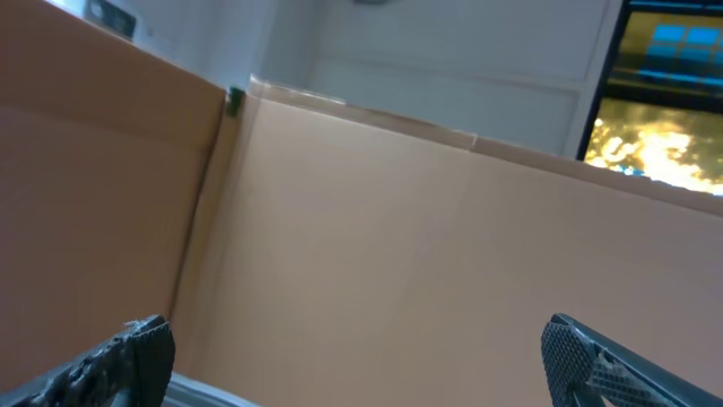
What distance is pixel 173,215 from the camera at?
a: 0.25 meters
b: 0.43 meters
c: 0.72 meters
d: 1.23 meters
Answer: c
Estimate how far from the lens pixel 566,204 is.
a: 0.66 meters
b: 1.09 meters
Answer: a
Tell me if pixel 693,373 is farther away than pixel 80,377.
a: Yes
b: No
Answer: a
Find the real distance, not the image one, between pixel 575,175 and pixel 566,204.
a: 0.03 meters
b: 0.09 meters
c: 0.02 meters
d: 0.05 meters
Answer: d
